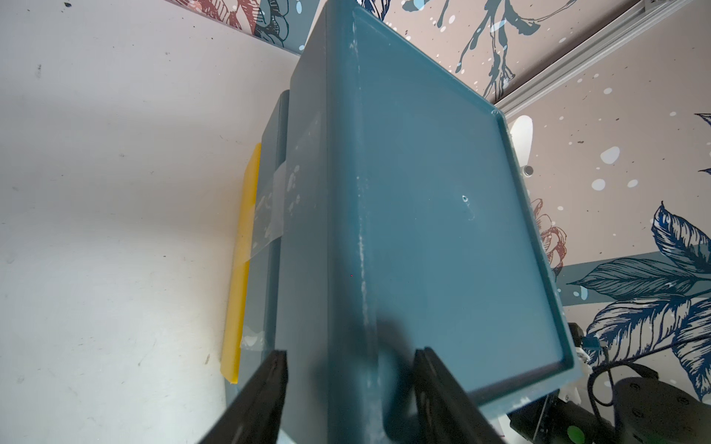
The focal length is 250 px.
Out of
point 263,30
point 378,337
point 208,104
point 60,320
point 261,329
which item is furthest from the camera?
point 263,30

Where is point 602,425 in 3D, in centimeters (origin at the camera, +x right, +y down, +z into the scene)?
(23.6, 18.3, 23.4)

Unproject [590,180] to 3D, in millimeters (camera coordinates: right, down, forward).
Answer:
(558, -82, 580)

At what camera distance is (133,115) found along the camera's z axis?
27.1cm

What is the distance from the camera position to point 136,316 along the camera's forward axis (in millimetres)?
222

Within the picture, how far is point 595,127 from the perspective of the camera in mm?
575

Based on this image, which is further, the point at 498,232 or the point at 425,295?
the point at 498,232

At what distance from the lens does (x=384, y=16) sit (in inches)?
18.24

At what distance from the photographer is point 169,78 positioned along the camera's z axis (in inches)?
12.03

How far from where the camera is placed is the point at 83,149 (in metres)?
0.238

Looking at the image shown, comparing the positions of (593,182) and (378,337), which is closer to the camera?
(378,337)

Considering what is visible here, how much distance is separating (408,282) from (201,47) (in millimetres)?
412

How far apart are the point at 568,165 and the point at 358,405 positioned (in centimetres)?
77.8

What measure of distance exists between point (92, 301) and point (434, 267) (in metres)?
0.277

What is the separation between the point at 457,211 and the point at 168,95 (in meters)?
0.347

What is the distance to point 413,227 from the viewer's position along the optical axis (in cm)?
12.2

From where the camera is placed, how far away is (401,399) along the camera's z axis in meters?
0.088
